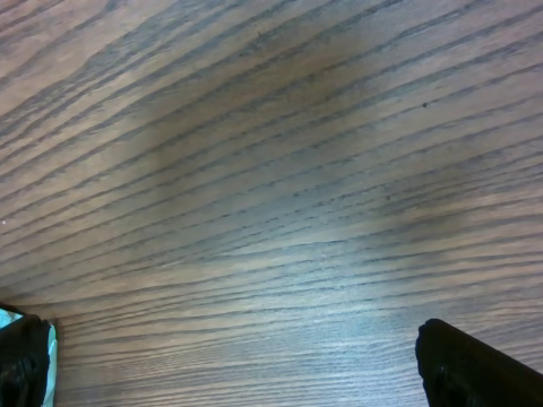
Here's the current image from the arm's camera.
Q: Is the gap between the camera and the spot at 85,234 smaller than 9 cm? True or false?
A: False.
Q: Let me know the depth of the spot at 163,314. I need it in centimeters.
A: About 19.5 cm.
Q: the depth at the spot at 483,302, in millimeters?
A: About 181 mm.
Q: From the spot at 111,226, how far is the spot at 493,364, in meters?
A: About 0.158 m.
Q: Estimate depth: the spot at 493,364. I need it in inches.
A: About 2.8 in.
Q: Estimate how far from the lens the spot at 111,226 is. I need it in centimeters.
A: About 17.4 cm.
